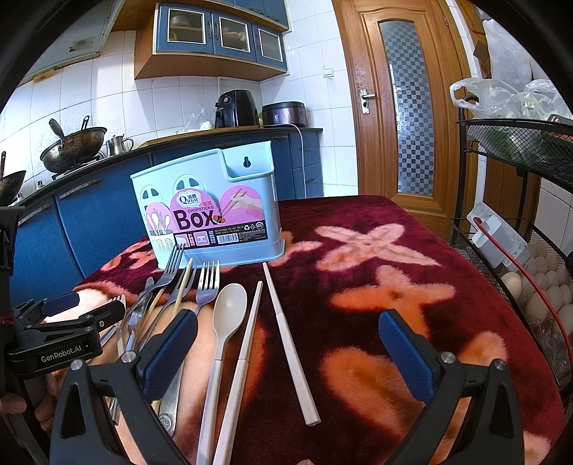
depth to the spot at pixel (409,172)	123 centimeters.
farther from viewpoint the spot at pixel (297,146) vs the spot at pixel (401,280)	The spot at pixel (297,146).
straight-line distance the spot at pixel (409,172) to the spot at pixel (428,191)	18 centimeters.
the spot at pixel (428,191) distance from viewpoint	121 centimeters.
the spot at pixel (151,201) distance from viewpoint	24 centimeters.
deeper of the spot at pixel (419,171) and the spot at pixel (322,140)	The spot at pixel (322,140).
